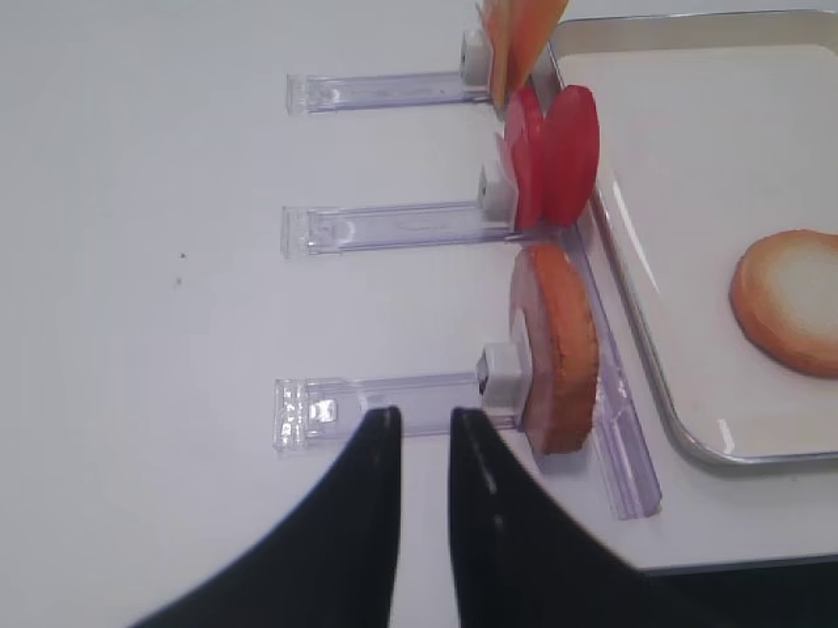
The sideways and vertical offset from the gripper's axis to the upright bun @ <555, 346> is 54 millimeters right and 46 millimeters down.
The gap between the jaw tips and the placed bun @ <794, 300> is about 300 millimeters.
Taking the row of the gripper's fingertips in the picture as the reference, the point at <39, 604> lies below it.
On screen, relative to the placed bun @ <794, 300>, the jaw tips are lower.
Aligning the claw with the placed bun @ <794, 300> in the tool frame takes 200 millimeters right and 64 millimeters down.
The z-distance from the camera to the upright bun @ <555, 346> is 255 millimeters.
